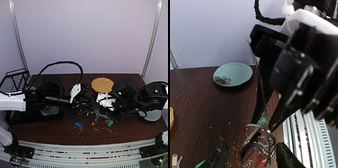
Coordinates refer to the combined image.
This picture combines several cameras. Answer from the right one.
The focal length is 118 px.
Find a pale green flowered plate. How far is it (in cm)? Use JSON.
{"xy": [233, 74], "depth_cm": 58.2}
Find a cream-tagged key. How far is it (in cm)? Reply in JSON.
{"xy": [175, 160], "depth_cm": 27.5}
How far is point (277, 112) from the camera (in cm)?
11.8
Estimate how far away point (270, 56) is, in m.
0.099
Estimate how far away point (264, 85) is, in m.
0.110
